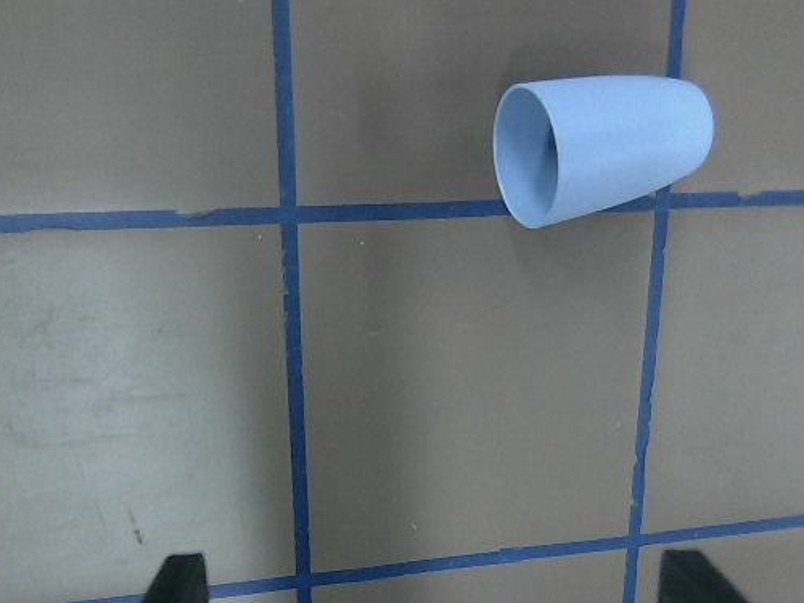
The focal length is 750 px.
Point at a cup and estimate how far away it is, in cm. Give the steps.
Position in the image: (584, 145)
Opposite edges: (494, 159), (713, 132)
Apparent size = sqrt((713 - 494)**2 + (159 - 132)**2) = 221 px
Physical size ~ 12.1 cm
Depth = focal length * physical size / apparent size = 750 * 12.1 / 221 = 41.1 cm
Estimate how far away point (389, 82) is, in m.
0.433
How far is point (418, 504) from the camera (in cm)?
50.2
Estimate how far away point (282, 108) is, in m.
0.425
